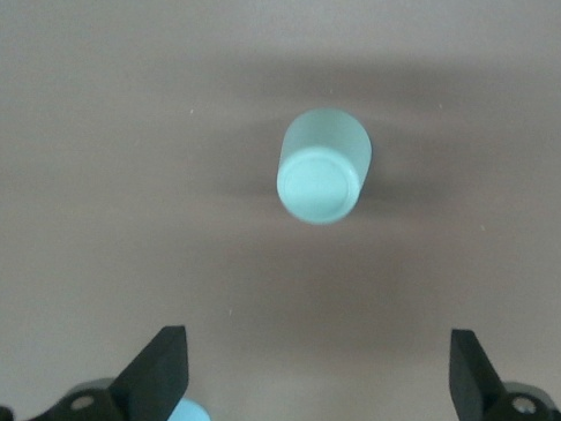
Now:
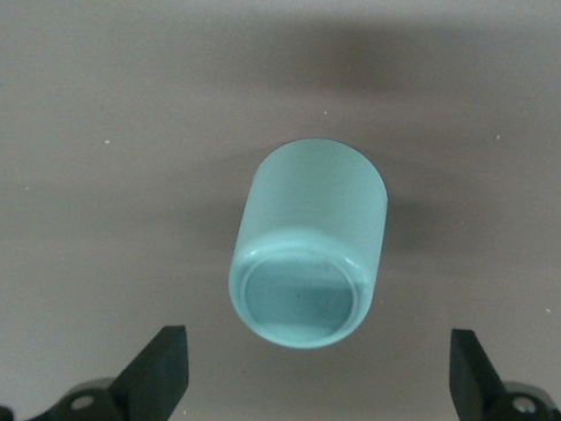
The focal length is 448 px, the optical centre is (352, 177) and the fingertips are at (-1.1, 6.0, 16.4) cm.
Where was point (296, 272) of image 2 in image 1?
[314, 170]
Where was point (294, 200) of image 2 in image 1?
[314, 135]
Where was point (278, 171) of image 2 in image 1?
[303, 122]
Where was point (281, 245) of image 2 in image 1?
[306, 155]
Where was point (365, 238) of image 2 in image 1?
[356, 158]
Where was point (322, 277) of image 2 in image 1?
[330, 173]
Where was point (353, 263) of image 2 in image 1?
[349, 168]
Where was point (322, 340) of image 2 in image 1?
[328, 217]
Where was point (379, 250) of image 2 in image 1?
[365, 170]
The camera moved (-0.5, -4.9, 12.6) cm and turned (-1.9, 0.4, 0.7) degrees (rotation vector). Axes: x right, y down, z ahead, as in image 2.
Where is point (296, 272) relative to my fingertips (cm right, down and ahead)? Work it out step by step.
Same point in image 1: (314, 170)
Lens distortion: small
Corrected for the turn = (314, 170) rotated by (1.9, -0.4, -0.7) degrees = (311, 156)
Shift in y = 156 - 272 = -116 px
Pixels from centre = 156 - 177 = -21 px
Depth = (focal length · move down - pixels from centre · move ahead) / shift = (448 · (-4.9) - (-21) · 12.6) / (-116) = (-2195.2 - (-264.6)) / (-116) = -1930.6 / (-116) = 16.6 cm
Right of the camera = (x - centre x) · depth / focal length = (296 - 352) · 16.6 / 448 = -2.1 cm
Down from the camera = (y - centre y) · depth / focal length = (272 - 177) · 16.6 / 448 = 3.5 cm
From the fingertips = (right, down, depth) - fingertips = (-2.1, 3.5, 16.6) - (-1.1, 6.0, 16.4) = (-1.0, -2.5, 0.2) cm
Between the fingers? no
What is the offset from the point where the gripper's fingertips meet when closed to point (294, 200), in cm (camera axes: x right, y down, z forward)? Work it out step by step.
Same point in image 1: (314, 135)
Lens distortion: small
Corrected for the turn = (314, 135) rotated by (1.9, -0.4, -0.7) degrees = (310, 120)
Shift in y = 120 - 200 = -80 px
Pixels from centre = 120 - 177 = -57 px
Depth = (focal length · move down - pixels from centre · move ahead) / shift = (448 · (-4.9) - (-57) · 12.6) / (-80) = (-2195.2 - (-718.2)) / (-80) = -1477 / (-80) = 18.5 cm
Right of the camera = (x - centre x) · depth / focal length = (294 - 352) · 18.5 / 448 = -2.4 cm
Down from the camera = (y - centre y) · depth / focal length = (200 - 177) · 18.5 / 448 = 0.9 cm
From the fingertips = (right, down, depth) - fingertips = (-2.4, 0.9, 18.5) - (-1.1, 6.0, 16.4) = (-1.3, -5.1, 2.1) cm
Between the fingers? no
